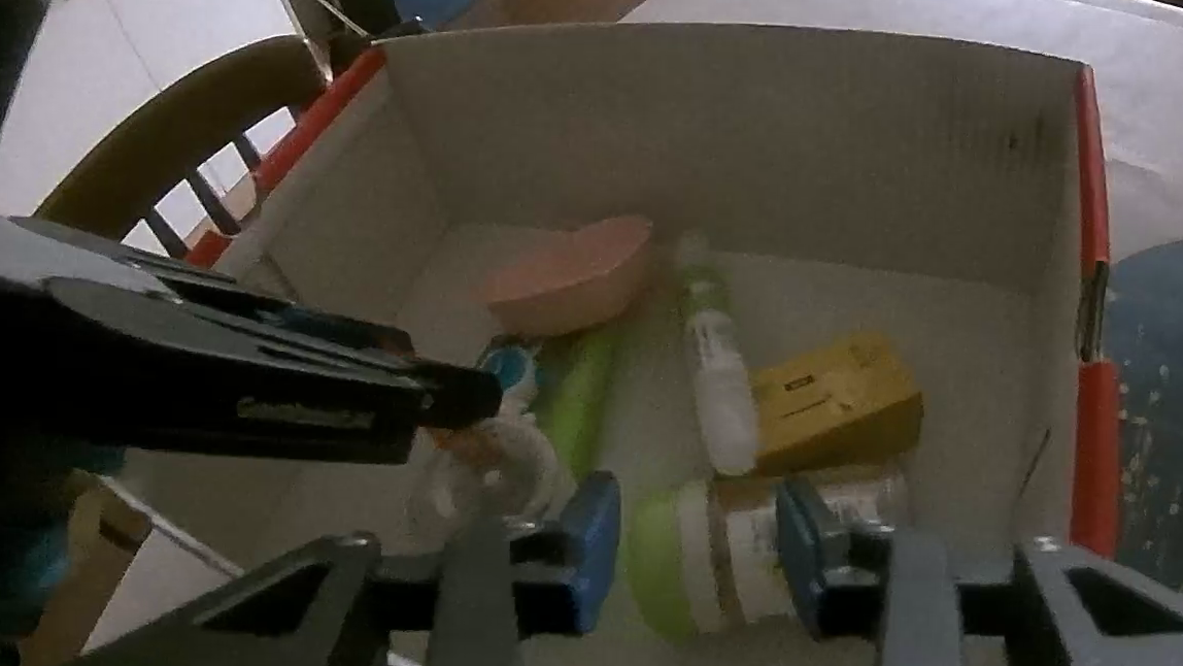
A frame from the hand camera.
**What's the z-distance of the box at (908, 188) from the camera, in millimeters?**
Roughly 270 millimeters.

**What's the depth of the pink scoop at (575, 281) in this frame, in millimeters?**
It's about 285 millimeters away.

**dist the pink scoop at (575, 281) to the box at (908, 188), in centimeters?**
Around 12.8 centimeters.

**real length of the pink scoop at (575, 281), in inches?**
It comes to about 2.6 inches.

